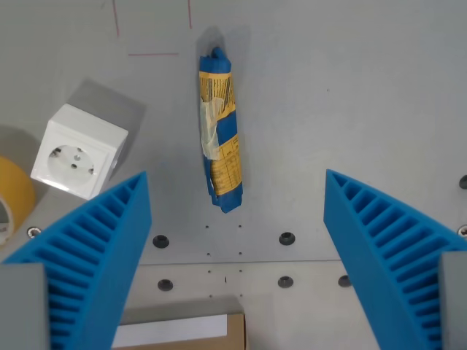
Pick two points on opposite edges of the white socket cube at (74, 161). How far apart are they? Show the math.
Real span ≈ 7.5 cm
Endpoints: (64, 189), (93, 115)
Span in pixels = √((93 - 64)² + (189 - 115)²) = 79 px
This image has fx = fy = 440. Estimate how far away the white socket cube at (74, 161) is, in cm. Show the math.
Depth = focal length · real span / span in pixels = 440 · 7.5 / 79 = 41.8 cm
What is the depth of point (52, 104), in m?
0.42
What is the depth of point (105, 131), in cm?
41.0
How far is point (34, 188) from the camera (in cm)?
46.1
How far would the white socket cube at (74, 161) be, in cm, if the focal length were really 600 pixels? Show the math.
Depth = focal length · real span / span in pixels = 600 · 7.5 / 79 = 57.0 cm
